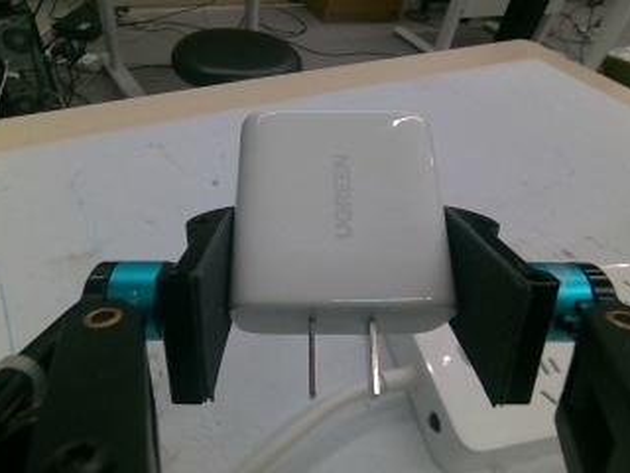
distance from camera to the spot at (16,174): 11 inches
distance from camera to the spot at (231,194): 12 inches
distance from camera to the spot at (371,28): 96 inches
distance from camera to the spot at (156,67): 69 inches
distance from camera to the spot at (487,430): 7 inches
